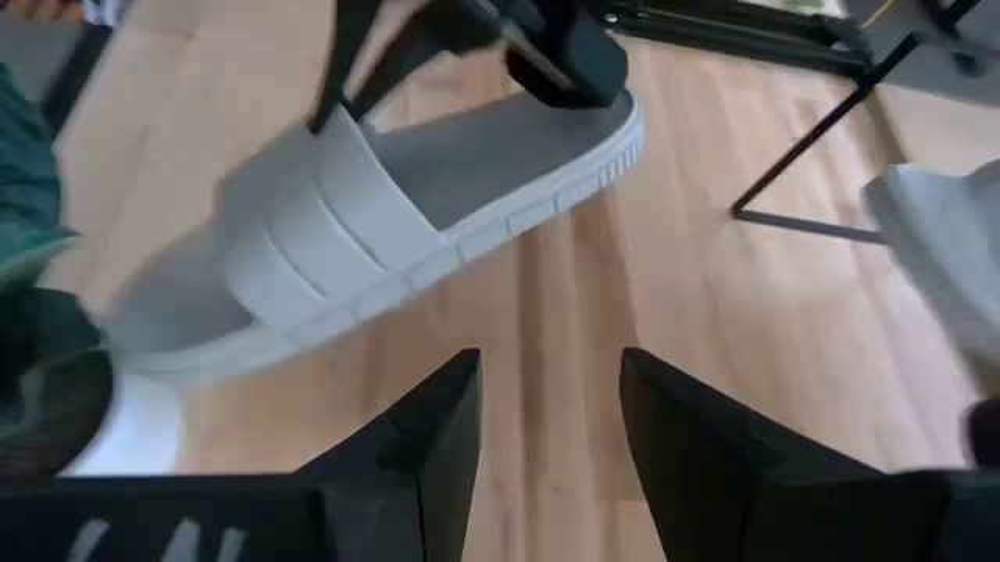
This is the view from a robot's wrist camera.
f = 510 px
Q1. Which direction, left or right, is a sideways-moving arm going if it passes over the thin dark metal bar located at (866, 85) before the potted plant?
A1. left

Q2. If I stand where the camera is, which way do I move my hand to go from the potted plant to the thin dark metal bar, right or left?
A2. right

Q3. If the potted plant is ranked as less distant from the camera than the thin dark metal bar, is that ranking correct or wrong?
A3. correct

Q4. Is the sign of range_to(the potted plant) minus range_to(the thin dark metal bar) negative or positive?
A4. negative

